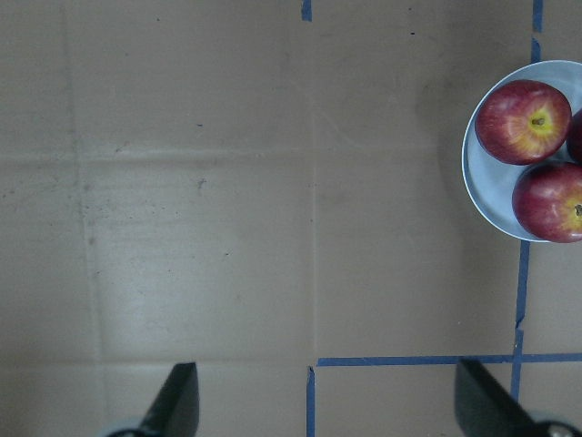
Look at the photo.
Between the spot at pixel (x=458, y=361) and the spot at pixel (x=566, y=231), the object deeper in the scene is the spot at pixel (x=458, y=361).
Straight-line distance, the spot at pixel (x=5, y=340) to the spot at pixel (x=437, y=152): 21 inches.
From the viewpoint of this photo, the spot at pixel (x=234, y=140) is 18 inches away.
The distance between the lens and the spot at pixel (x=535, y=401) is 19 inches.
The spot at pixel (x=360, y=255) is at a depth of 18 inches.
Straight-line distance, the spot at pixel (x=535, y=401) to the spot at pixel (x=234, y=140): 18 inches.
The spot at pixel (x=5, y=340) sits 19 inches from the camera.
